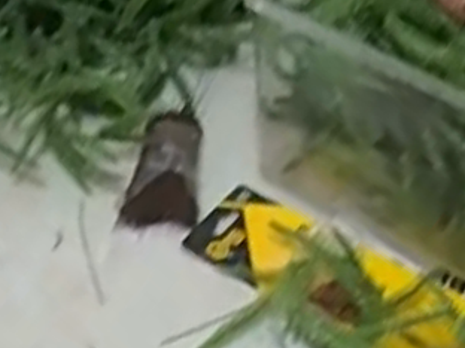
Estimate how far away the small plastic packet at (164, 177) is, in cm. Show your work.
Edge pixels: (159, 114), (159, 224)
Real size ~ 7.6 cm
Apparent size = 224 - 114 = 110 px
Focal length ~ 930 px
Depth = focal length * real size / apparent size = 930 * 7.6 / 110 = 64.3 cm
